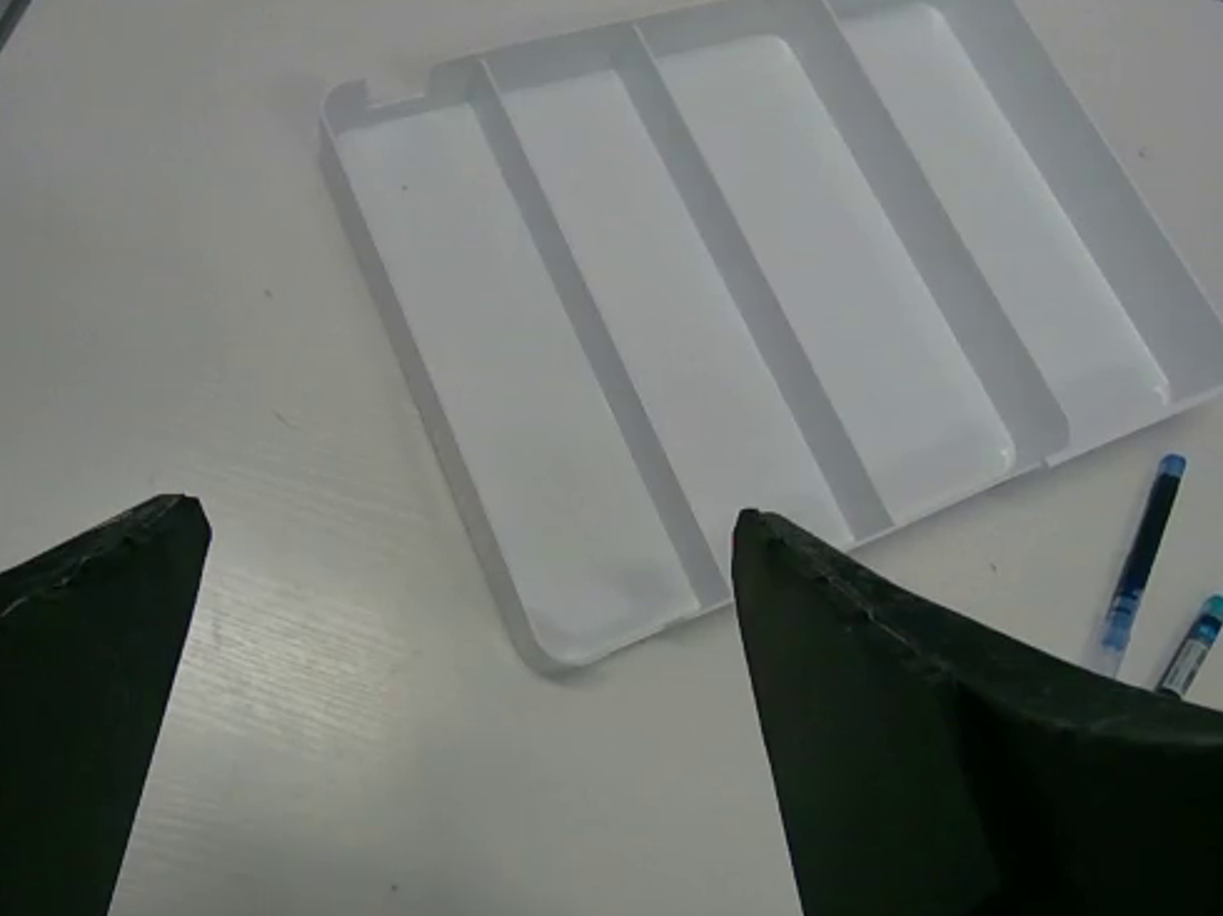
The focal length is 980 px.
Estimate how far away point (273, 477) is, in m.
0.393
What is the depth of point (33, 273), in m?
0.402
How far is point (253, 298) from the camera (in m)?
0.416
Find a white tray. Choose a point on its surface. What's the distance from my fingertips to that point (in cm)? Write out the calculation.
Where the fingertips would meet: pixel (461, 525), depth ≈ 14.9 cm
White tray: pixel (804, 250), depth ≈ 47.6 cm
Forward = object depth - fingertip depth = 47.6 - 14.9 = 32.7 cm
Right of the fingertips ≈ 15.3 cm
Down from the fingertips ≈ -9.7 cm
Straight-line distance = √(forward² + right² + down²) = √(32.7² + 15.3² + (-9.7)²) = 37.4 cm
